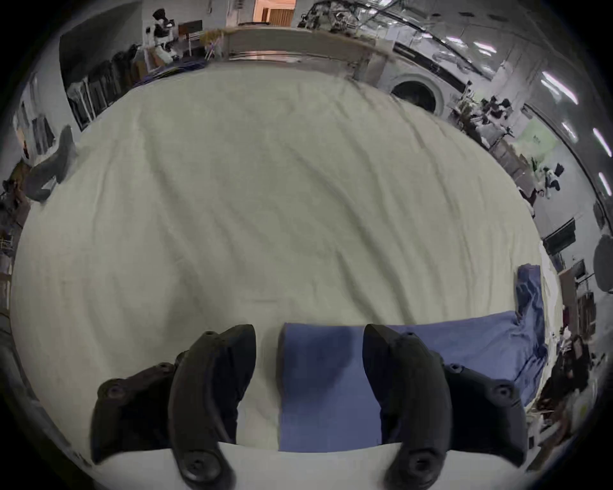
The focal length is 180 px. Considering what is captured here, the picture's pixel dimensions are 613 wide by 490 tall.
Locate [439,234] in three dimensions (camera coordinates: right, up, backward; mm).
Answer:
(175, 14, -199)

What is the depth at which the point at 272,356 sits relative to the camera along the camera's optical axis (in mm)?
114

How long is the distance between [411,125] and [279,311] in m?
0.498

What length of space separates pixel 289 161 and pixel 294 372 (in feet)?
0.665

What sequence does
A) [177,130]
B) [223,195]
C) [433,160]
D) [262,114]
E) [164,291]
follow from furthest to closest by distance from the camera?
[433,160]
[262,114]
[177,130]
[223,195]
[164,291]

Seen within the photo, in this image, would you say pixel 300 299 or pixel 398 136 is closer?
pixel 300 299

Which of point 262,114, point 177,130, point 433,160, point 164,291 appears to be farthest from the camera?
point 433,160

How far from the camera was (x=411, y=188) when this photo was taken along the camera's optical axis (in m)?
0.222

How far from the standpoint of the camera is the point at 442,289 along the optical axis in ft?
0.551

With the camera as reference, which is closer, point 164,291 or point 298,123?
point 164,291

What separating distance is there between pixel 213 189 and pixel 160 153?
115 mm

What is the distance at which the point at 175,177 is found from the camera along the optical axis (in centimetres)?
15.3

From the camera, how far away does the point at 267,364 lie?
110mm

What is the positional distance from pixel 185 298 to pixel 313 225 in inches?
4.87

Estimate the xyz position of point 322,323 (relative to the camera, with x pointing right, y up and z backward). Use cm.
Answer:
(1.2, -6.0, -13.1)

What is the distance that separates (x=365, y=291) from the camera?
148 mm

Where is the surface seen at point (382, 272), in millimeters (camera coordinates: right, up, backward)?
(70, -25, -159)

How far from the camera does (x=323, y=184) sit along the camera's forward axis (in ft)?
0.611

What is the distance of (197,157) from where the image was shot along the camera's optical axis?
0.169 metres

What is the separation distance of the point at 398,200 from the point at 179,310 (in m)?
0.254

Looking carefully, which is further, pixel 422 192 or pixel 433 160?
pixel 433 160

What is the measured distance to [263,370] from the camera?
0.353ft

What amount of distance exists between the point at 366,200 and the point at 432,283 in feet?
0.392
